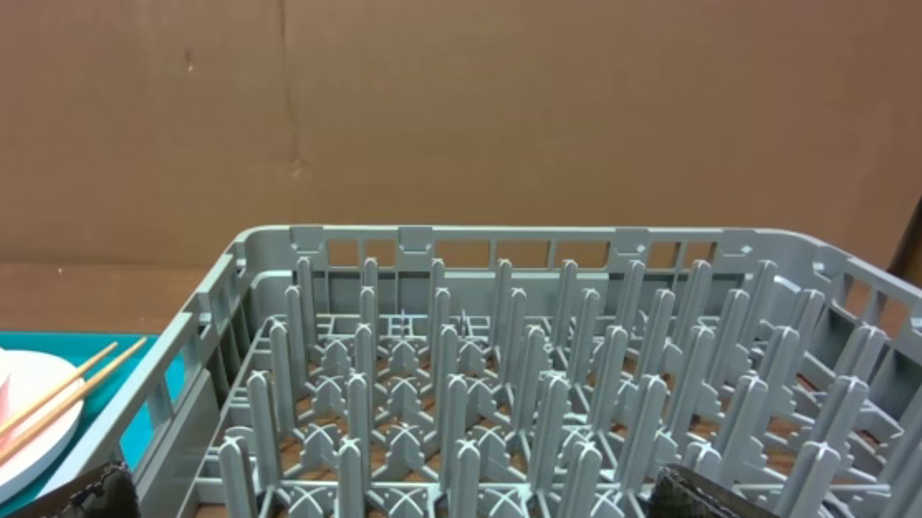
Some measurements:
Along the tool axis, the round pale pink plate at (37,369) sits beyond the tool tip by 26.4 cm.
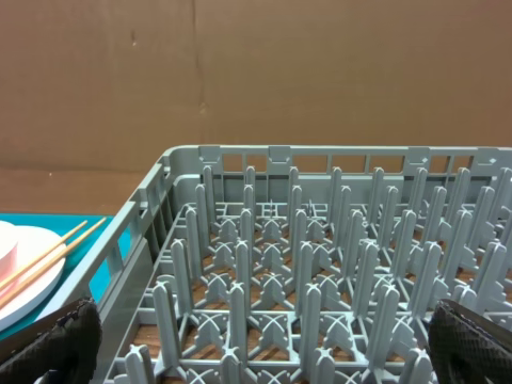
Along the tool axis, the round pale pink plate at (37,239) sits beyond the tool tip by 26.3 cm.
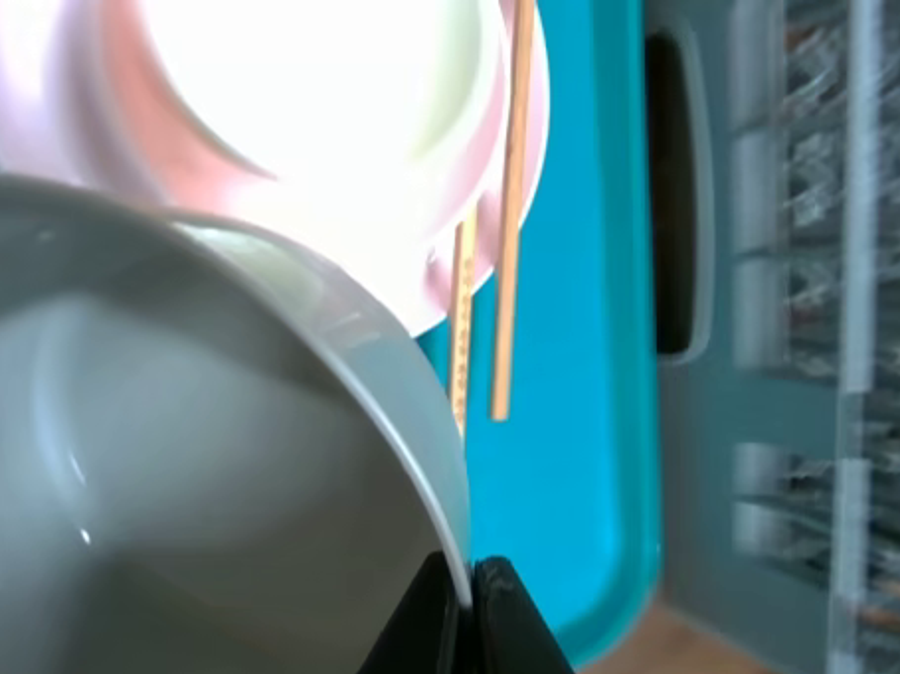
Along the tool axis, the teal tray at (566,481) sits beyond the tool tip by 18.5 cm.
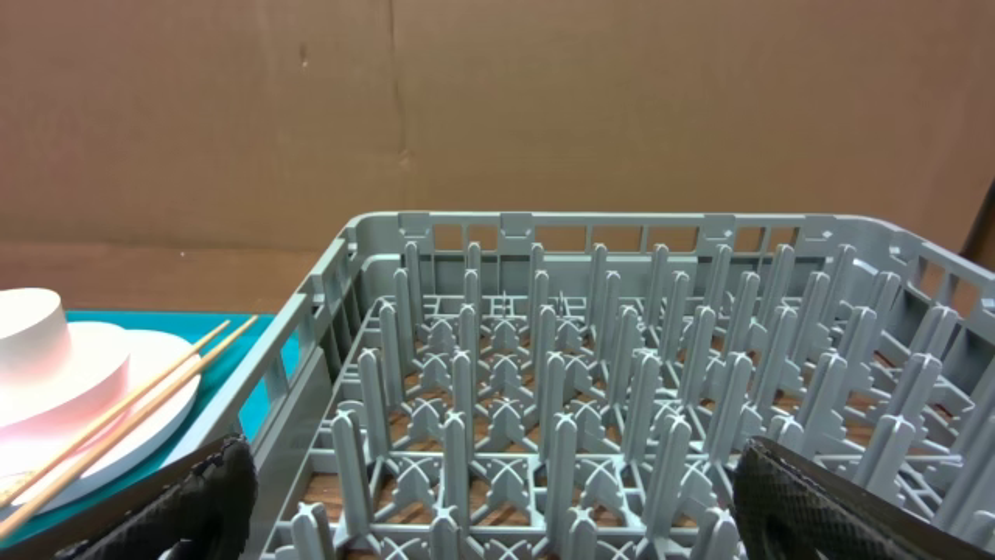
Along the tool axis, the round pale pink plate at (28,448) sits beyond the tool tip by 14.7 cm.
